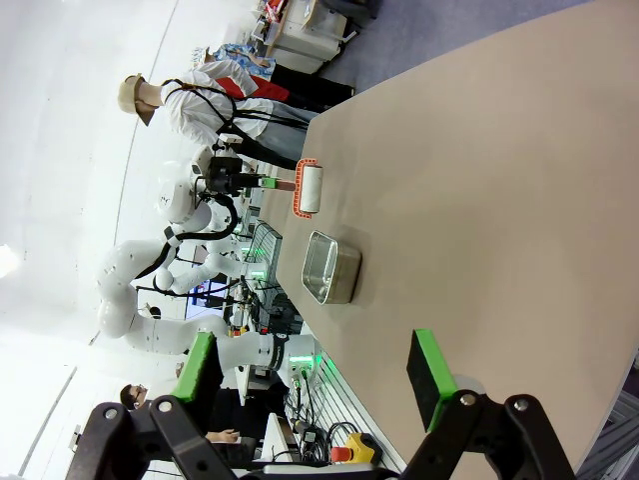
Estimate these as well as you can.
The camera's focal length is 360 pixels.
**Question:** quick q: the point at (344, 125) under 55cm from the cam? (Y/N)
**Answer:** N

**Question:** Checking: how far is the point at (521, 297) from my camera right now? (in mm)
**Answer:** 326mm

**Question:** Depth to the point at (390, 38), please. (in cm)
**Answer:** 281.3cm

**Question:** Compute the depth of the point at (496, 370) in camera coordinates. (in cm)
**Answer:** 33.4cm

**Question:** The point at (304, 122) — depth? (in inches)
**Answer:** 66.2in

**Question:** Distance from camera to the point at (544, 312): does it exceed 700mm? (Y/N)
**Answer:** N

